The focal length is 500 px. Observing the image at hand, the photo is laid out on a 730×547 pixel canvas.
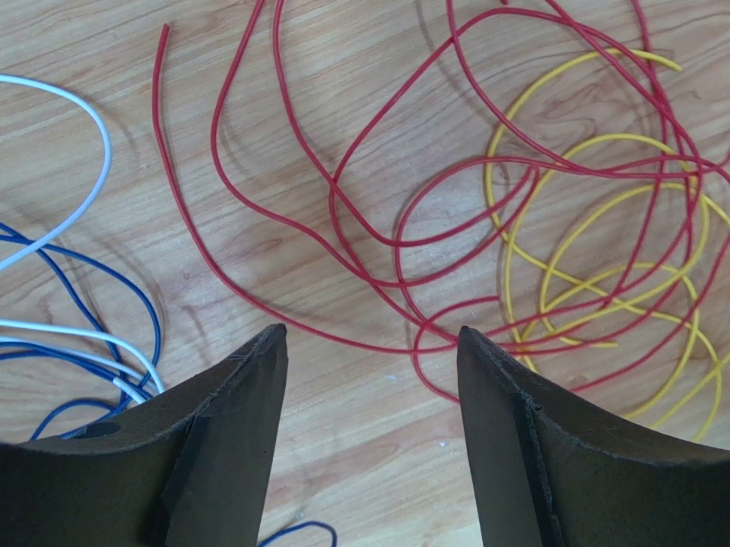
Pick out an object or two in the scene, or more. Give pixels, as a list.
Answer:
- white cable [107, 143]
- blue cable [155, 320]

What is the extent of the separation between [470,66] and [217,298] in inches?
4.87

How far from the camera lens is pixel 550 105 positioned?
0.587 ft

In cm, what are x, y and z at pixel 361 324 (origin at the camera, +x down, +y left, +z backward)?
(2.0, 0.1, -19.3)

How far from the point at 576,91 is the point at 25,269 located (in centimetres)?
20.7

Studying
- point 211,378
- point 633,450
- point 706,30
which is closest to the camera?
point 633,450

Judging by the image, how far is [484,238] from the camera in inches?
7.45

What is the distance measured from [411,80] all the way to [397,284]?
0.241 feet

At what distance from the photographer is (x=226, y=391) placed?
9.4cm

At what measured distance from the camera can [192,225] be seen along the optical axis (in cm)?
17.6

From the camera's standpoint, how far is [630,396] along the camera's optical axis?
0.215m

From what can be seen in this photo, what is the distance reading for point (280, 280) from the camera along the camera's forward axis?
0.185 m

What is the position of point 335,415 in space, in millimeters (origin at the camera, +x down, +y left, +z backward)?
(58, 12, -201)

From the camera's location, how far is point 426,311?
0.194 metres

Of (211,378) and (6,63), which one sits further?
(6,63)

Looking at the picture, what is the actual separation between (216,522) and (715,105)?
0.714 ft

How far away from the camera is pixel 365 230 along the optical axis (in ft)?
0.602

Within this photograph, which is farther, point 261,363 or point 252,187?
point 252,187
